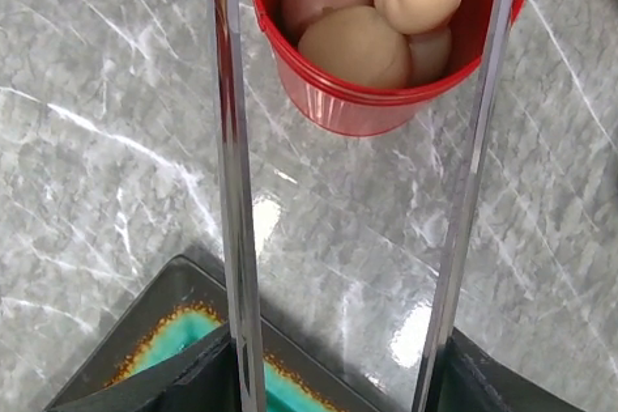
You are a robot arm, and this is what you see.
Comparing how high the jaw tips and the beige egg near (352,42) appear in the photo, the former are lower.
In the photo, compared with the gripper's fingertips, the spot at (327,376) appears lower.
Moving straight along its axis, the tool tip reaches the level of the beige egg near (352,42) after 159 mm.
